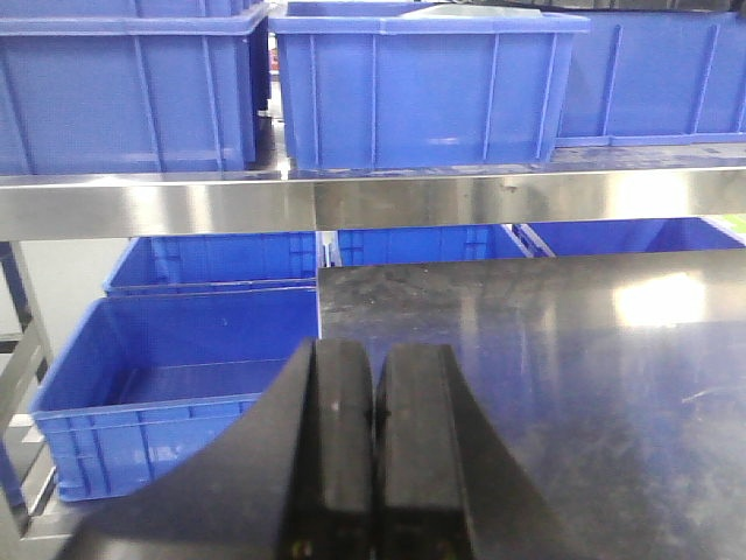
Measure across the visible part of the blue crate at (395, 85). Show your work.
Actual size: about 31.8 cm
Endpoints: (281, 85), (564, 85)
Size in the image = 564 - 281 = 283 px
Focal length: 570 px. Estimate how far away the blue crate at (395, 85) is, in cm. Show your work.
Distance = focal length * actual size / size in the image = 570 * 31.8 / 283 = 64.0 cm
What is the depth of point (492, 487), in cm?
7.5
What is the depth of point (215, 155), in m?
0.635
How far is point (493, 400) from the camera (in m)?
0.438
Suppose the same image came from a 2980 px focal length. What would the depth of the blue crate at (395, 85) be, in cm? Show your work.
Distance = focal length * actual size / size in the image = 2980 * 31.8 / 283 = 334.9 cm
